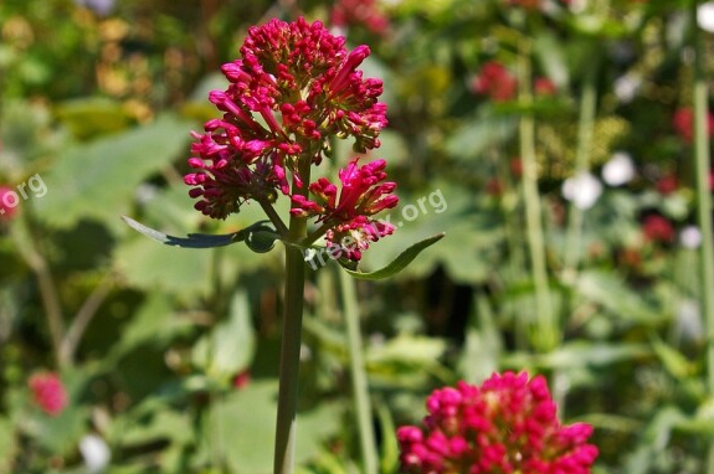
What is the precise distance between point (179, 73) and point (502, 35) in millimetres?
1559

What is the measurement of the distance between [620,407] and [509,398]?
1.84 metres

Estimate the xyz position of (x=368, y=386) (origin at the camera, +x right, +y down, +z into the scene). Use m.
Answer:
(0.02, 0.30, 1.95)

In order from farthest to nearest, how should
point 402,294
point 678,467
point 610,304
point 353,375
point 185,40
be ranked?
point 185,40
point 402,294
point 678,467
point 610,304
point 353,375

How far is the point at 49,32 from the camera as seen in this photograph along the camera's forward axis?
3.59 metres

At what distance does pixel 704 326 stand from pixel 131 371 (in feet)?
3.89

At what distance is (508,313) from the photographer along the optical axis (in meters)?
2.22

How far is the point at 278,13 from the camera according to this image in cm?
285

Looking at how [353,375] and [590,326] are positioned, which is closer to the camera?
[353,375]

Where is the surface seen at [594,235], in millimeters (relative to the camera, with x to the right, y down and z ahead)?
(559, -5, 2252)

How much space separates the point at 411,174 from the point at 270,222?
2072 mm

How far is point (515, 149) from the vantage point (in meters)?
2.59

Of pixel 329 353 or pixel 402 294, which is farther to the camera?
pixel 402 294

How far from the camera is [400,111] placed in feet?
9.54

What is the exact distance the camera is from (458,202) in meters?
2.30

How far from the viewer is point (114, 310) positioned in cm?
254

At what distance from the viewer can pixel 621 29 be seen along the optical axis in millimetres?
1808

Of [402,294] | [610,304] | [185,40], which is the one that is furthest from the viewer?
[185,40]

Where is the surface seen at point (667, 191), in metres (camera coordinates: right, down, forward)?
(0.71, -0.10, 2.18)

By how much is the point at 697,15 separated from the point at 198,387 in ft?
3.27

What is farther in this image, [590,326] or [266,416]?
[590,326]

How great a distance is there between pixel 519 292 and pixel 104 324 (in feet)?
3.95

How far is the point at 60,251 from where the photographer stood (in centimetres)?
247
